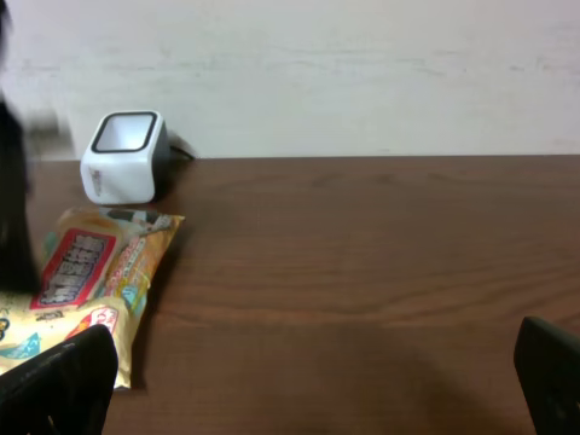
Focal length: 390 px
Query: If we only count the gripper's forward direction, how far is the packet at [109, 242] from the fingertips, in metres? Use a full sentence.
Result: The along-axis distance from the fingertips to the packet at [109, 242] works out to 0.225 metres.
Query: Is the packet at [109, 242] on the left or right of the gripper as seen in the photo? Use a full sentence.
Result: Relative to the gripper, the packet at [109, 242] is on the left.
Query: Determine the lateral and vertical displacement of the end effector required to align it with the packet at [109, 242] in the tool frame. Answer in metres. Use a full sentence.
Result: The sideways and vertical offset from the gripper's axis to the packet at [109, 242] is 0.174 metres left and 0.090 metres down.
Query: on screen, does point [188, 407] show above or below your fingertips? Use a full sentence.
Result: Point [188, 407] appears below the fingertips in the image.
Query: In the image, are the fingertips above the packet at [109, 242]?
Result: No.
